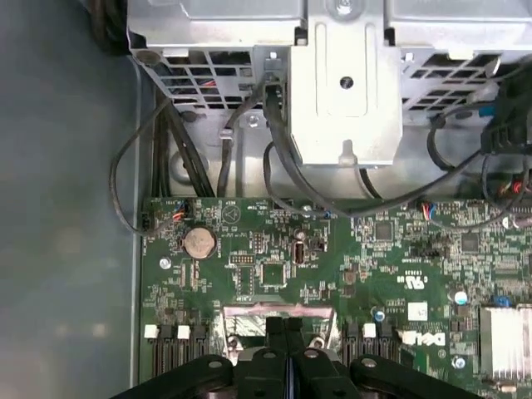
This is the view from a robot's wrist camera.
- Of the silver drive cage located at (x=345, y=83) and the motherboard located at (x=274, y=250), which has the smaller depth?
[1] the motherboard
[2] the silver drive cage
- [2]
